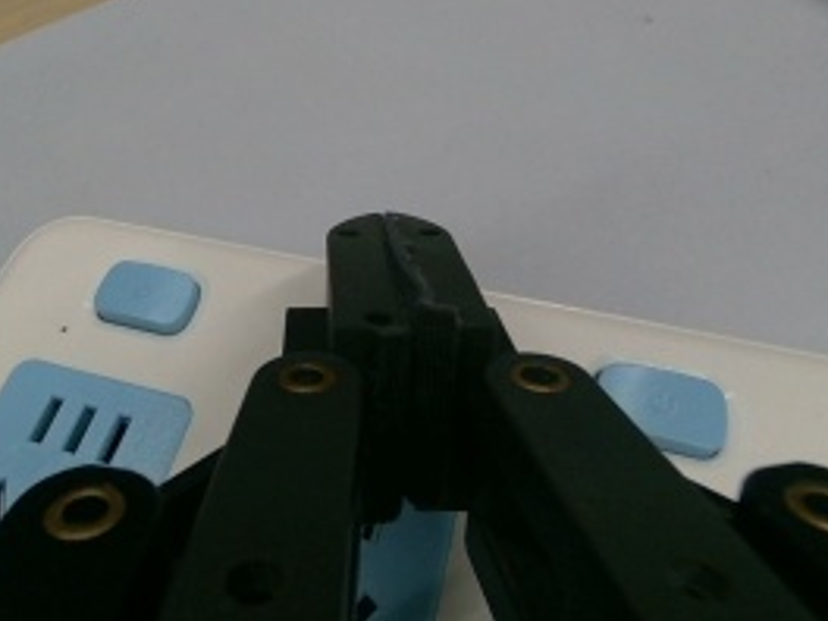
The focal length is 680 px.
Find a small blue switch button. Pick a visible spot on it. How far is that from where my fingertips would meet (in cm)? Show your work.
Where the fingertips would meet: pixel (396, 282), depth: about 11.2 cm
Small blue switch button: pixel (148, 293), depth: about 11.9 cm
Forward = object depth - fingertip depth = 11.9 - 11.2 = 0.7 cm
Right of the fingertips: about -4.3 cm
Down from the fingertips: about 0.2 cm
Distance = sqrt(forward^2 + right^2 + down^2) = sqrt(0.7^2 + (-4.3)^2 + 0.2^2) = 4.4 cm
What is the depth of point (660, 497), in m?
0.057
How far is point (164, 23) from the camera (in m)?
0.216
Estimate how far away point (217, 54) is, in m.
0.204
